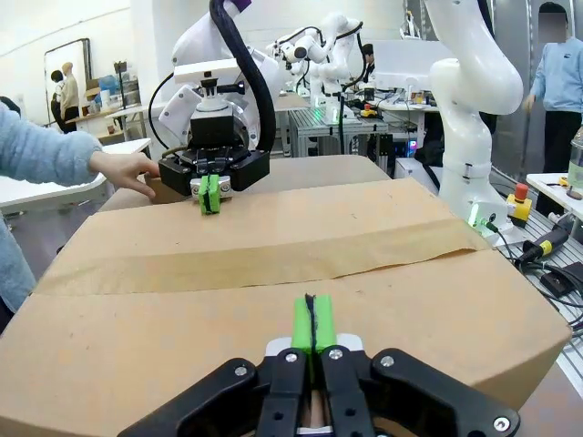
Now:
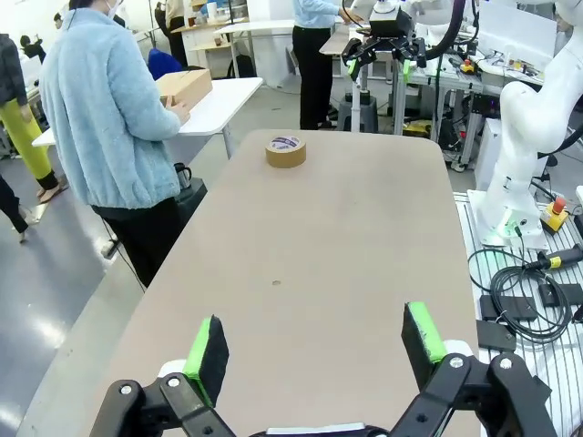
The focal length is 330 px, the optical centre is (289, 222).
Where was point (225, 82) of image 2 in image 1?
[113, 146]
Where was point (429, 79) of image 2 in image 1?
[331, 129]
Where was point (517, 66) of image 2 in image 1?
[419, 100]
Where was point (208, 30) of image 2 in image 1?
[101, 118]
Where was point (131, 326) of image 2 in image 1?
out of view
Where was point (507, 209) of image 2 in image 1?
[473, 204]
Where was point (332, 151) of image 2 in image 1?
hidden
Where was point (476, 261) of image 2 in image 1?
hidden
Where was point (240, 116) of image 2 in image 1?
hidden
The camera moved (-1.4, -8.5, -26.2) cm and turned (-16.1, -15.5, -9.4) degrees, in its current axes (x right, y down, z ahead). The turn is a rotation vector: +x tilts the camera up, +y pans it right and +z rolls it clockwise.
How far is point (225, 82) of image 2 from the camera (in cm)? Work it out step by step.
Match in image 1: (113, 146)
Lens distortion: too large to triangulate
Depth by eye: about 153.2 cm
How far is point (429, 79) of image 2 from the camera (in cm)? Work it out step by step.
Match in image 1: (331, 129)
Lens distortion: too large to triangulate
Depth by eye: about 193.0 cm
